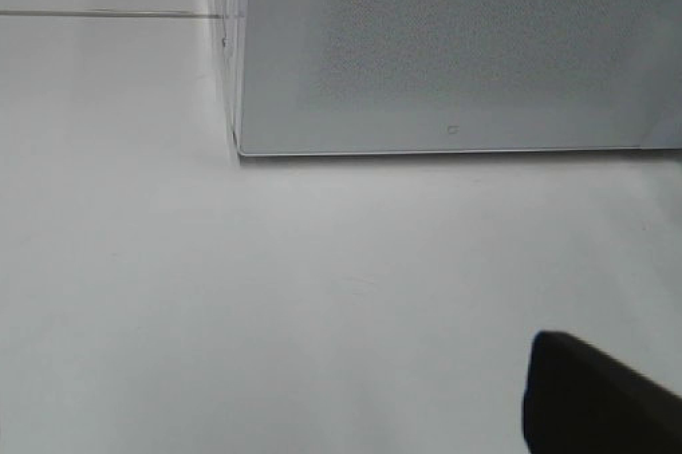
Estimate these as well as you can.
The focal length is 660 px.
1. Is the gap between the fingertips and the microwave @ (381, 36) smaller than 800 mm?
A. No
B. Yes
B
